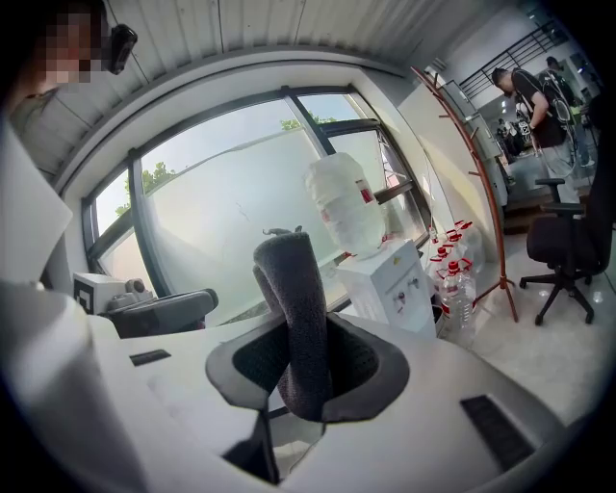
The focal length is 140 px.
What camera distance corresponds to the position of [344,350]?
8.2 centimetres

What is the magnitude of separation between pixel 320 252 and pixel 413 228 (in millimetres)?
1342

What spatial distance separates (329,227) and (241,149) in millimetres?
1091

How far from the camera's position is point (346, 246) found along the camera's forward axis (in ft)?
2.093

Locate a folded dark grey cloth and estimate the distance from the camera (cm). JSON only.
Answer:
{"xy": [295, 317], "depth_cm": 8.9}

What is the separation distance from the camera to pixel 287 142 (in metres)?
1.171

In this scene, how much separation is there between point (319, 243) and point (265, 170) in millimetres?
755

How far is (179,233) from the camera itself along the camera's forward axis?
3.034 feet

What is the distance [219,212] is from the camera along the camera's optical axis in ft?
3.325

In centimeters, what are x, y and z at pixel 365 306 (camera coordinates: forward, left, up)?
(66.5, -27.7, -31.2)

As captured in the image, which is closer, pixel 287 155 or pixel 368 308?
pixel 368 308

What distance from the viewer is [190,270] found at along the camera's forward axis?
0.937m

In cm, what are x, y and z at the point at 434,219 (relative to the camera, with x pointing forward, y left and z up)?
(136.7, -144.4, 28.8)

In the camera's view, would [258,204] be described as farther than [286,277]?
Yes

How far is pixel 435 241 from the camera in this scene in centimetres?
120.6

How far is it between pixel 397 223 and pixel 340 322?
2007 millimetres

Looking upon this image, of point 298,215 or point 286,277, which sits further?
point 298,215

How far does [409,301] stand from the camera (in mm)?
579
